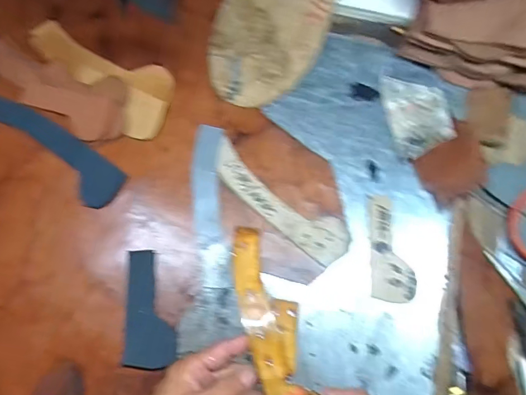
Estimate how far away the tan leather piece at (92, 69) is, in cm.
52.3
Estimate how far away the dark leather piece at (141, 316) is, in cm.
45.7
